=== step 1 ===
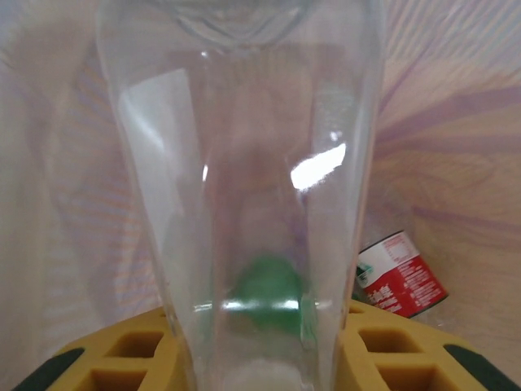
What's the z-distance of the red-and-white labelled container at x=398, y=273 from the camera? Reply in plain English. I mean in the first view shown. The range from the camera to the red-and-white labelled container at x=398, y=273 is 26.9cm.
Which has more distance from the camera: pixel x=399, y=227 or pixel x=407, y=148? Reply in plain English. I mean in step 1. Of the two, pixel x=407, y=148 and pixel x=399, y=227, the farther is pixel x=399, y=227.
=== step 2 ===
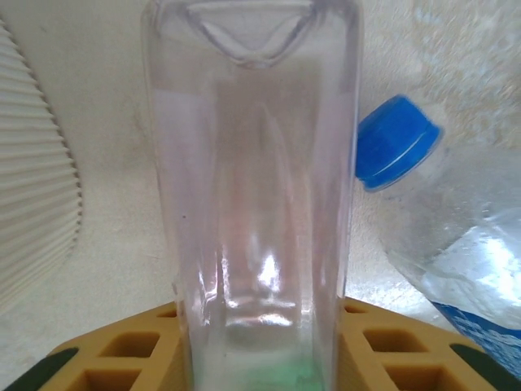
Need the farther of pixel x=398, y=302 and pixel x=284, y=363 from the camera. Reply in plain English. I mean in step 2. Comparing pixel x=398, y=302 with pixel x=284, y=363, the object at greater depth is pixel x=398, y=302.
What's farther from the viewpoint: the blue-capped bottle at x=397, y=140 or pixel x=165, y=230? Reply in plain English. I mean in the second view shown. As for the blue-capped bottle at x=397, y=140 and pixel x=165, y=230, the farther away is pixel x=165, y=230.
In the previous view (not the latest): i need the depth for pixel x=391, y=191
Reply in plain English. The distance from the camera to pixel x=391, y=191 comes out to 34.5cm.
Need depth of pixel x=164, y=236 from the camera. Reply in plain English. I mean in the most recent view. The depth at pixel x=164, y=236 is 15.0cm.
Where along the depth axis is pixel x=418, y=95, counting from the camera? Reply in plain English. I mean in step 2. From the lens, pixel x=418, y=95 is about 13.1cm away.
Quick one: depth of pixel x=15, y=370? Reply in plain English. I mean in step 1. The camera is separated from pixel x=15, y=370 by 32.1cm.
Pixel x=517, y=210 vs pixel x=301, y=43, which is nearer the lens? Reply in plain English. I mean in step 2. Out of pixel x=517, y=210 and pixel x=301, y=43, closest to the camera is pixel x=517, y=210.
